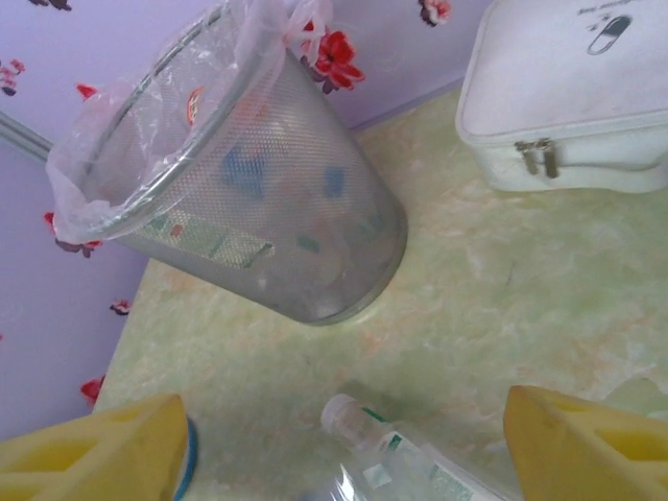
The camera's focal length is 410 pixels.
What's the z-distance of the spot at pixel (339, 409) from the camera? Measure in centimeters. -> About 38.2 centimeters from the camera.
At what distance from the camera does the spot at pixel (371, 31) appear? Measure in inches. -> That's 21.7 inches.
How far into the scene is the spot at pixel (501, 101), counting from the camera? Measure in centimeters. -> Maybe 38.0 centimeters.
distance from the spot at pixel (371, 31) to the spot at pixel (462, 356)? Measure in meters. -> 0.440 meters or so.
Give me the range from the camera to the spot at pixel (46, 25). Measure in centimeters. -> Around 59.7 centimeters.
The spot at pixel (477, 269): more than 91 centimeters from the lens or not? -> No.
